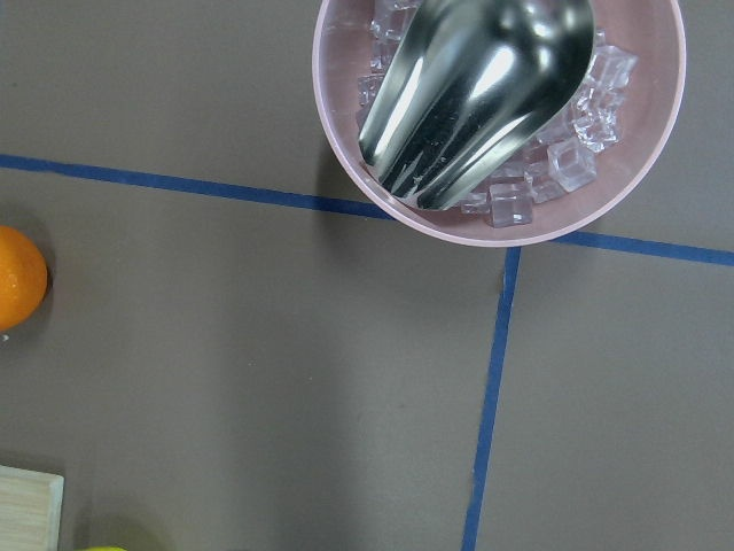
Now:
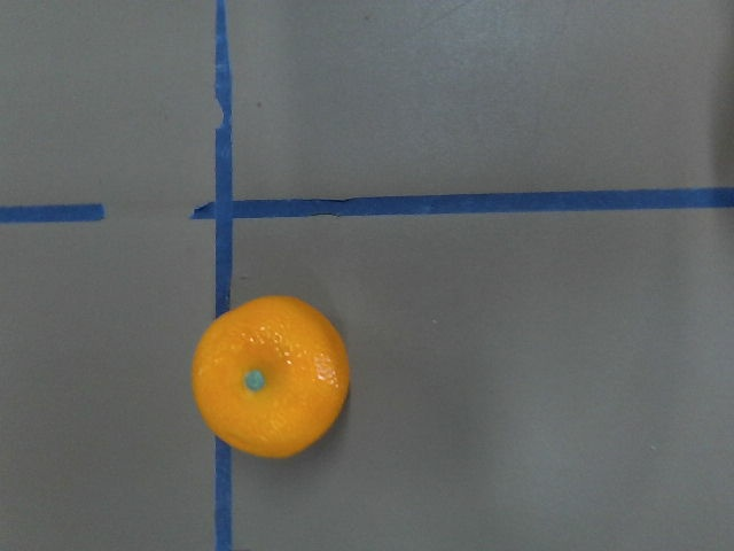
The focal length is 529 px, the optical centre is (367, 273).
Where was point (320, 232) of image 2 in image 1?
[47, 184]
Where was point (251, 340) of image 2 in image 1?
out of view
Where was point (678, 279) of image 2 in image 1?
[284, 254]
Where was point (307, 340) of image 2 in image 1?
[3, 256]
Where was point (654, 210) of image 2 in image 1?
[275, 205]
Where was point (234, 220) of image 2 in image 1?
out of view
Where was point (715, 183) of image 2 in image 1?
[316, 193]
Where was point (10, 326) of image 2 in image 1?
out of view
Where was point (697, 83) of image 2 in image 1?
[315, 123]
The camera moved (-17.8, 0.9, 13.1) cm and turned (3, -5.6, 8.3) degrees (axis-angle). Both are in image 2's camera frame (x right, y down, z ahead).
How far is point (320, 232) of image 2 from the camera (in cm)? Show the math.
In image 1: (47, 184)
Lens distortion: small
With the camera's turn undone = (47, 184) rotated by (-3, 5.6, -8.3) degrees = (108, 257)
Shift in x = 108 − 320 = -212 px
Pixels from centre = 108 − 367 = -259 px
Depth = (focal length × move right − pixels from centre × move ahead) ÷ shift = (529 × (-17.8) − (-259) × 13.1) ÷ (-212) = (-9416.2 − (-3392.9)) ÷ (-212) = -6023.3 ÷ (-212) = 28.4 cm
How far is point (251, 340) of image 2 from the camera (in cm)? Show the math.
In image 1: out of view, so can't triangulate
Estimated depth ≈ 23.9 cm
